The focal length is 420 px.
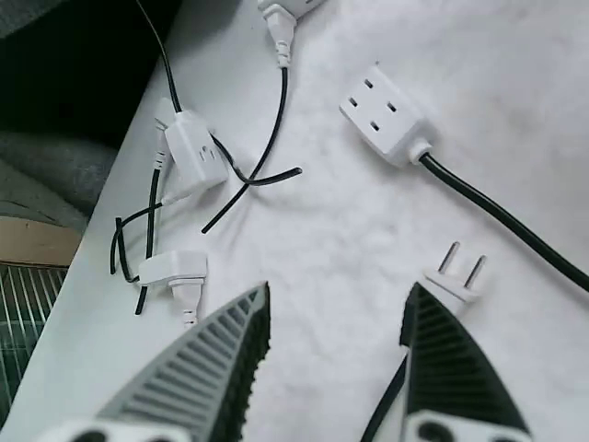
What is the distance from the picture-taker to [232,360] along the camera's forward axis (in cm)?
9.7

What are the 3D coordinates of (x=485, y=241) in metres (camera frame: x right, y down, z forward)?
(0.084, 0.010, 0.178)

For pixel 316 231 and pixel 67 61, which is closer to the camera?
pixel 316 231

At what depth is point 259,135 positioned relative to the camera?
10.60 inches

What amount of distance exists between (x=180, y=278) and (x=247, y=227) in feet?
0.186

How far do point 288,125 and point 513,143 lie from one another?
126mm

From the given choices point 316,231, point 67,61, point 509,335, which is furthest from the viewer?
point 67,61

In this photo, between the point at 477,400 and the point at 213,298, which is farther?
the point at 213,298

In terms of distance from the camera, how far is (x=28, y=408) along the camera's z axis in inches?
16.27

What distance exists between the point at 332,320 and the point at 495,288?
0.264ft

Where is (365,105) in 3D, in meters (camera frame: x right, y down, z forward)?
(0.040, -0.056, 0.210)

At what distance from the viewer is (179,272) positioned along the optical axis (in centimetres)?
27.3

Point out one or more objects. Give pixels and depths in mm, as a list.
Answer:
- loose two-prong plug (456,274): 183 mm
- white outlet socket (382,114): 204 mm

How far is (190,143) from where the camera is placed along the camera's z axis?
0.914 ft

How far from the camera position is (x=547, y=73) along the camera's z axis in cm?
17.4

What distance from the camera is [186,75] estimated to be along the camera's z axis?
330 millimetres

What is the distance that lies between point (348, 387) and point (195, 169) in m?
0.161

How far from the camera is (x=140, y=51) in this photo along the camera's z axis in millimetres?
407
